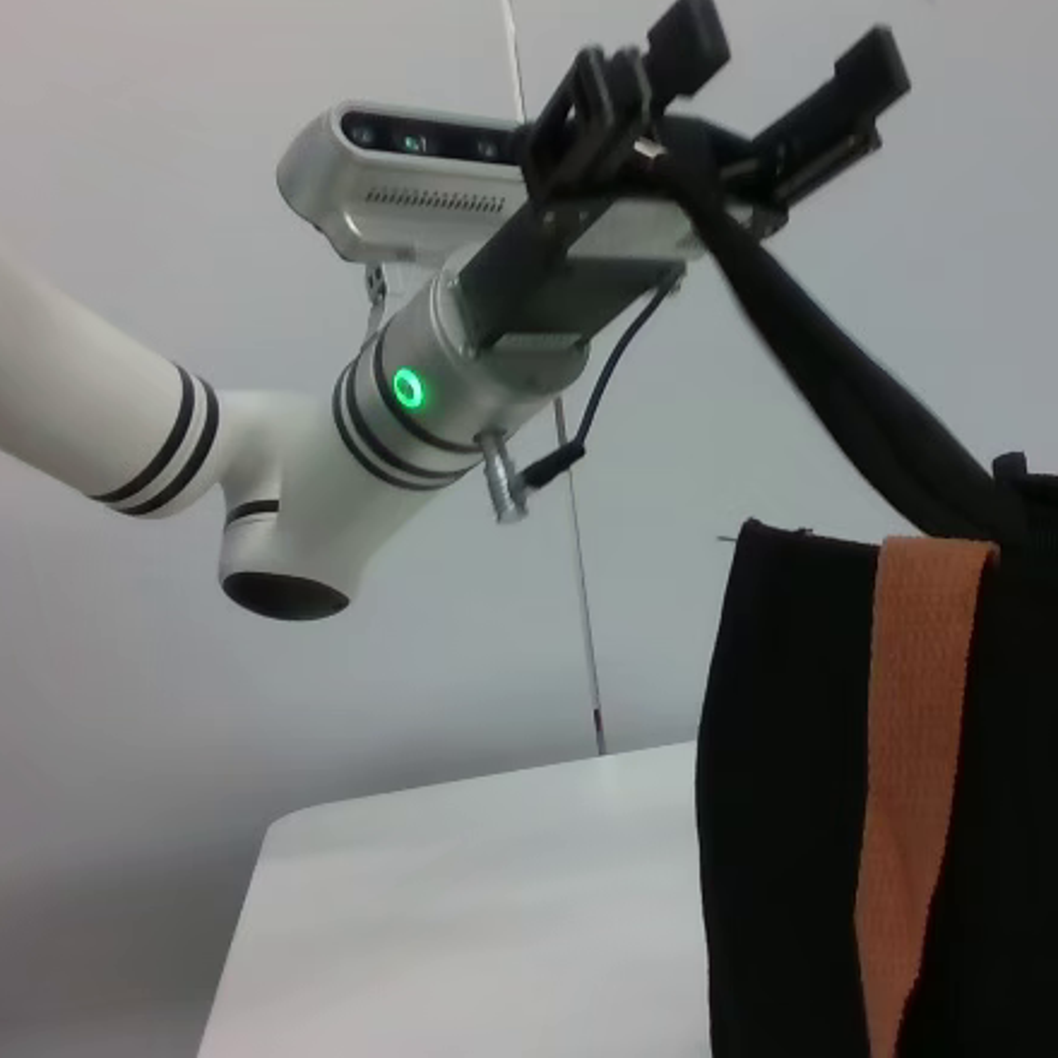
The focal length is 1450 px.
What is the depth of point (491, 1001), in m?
0.55
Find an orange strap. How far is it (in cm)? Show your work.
Location: (929, 578)
Edge pixels: (863, 994), (939, 538)
Span in the image = sqrt((939 - 863)**2 + (994 - 538)**2) = 462 px
Physical span ~ 9.8 cm
Depth = focal length * physical span / span in the image = 1450 * 9.8 / 462 = 30.8 cm
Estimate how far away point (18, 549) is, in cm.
78.8
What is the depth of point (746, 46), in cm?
82.4
